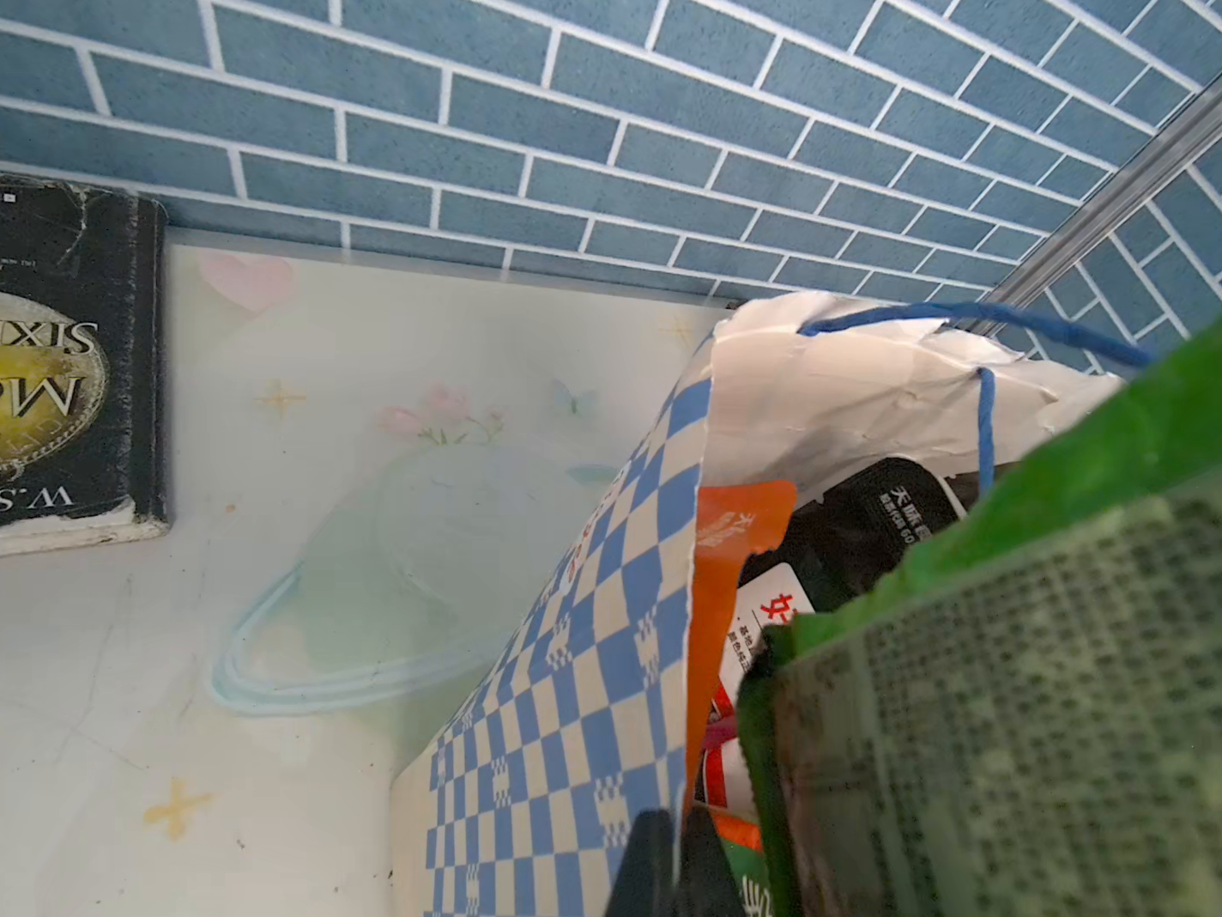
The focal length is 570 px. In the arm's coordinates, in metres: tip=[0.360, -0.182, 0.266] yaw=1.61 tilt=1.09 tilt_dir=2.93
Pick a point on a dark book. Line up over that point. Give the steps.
Dark book: pixel (14, 340)
Spot straight below the gripper: (461, 866)
Offset right in the picture ≈ -0.267 m
Offset up in the picture ≈ 0.218 m
Picture right, in the arm's axes = (cos(yaw), sin(yaw)) = (cos(1.61), sin(1.61)) = (-0.039, 0.999)
Picture up, in the arm's axes = (-sin(yaw), cos(yaw)) = (-0.999, -0.039)
Move = offset right · picture right + offset up · picture up = -0.267 · (-0.039, 0.999) + 0.218 · (-0.999, -0.039) = (-0.207, -0.275) m
Goal = tip + move = (0.360, -0.182) + (-0.207, -0.275) = (0.153, -0.457) m
Distance to move = √((-0.207)² + (-0.275)²) = 0.344 m
Lined up before the move (within 0.02 m)? 0.344 ≥ 0.02, so no
